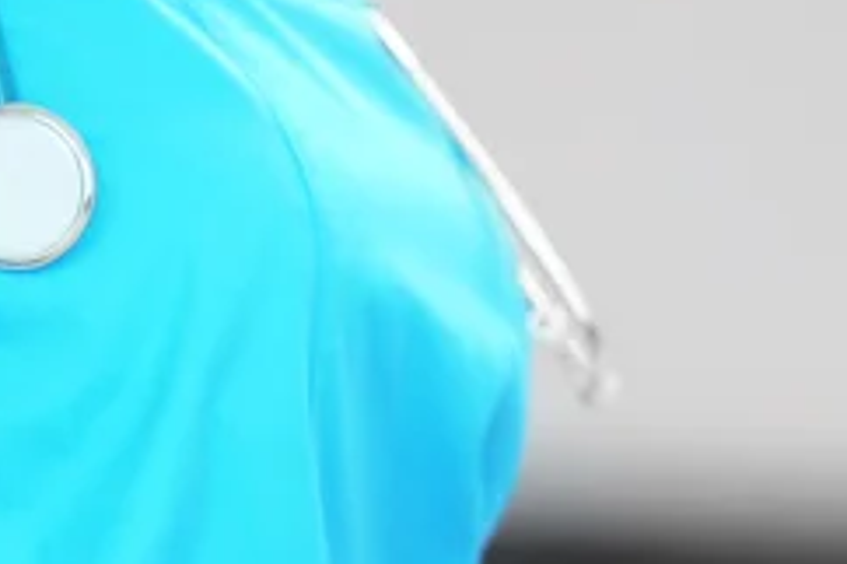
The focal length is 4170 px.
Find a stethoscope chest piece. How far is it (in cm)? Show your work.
Position in the image: (15, 187)
Endpoints: (15, 267), (19, 106)
Size in the image = sqrt((19 - 15)**2 + (267 - 106)**2) = 161 px
True size ~ 4.2 cm
Depth = focal length * true size / size in the image = 4170 * 4.2 / 161 = 108.8 cm
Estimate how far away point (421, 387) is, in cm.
125.2
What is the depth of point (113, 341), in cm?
110.7
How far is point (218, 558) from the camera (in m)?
1.140
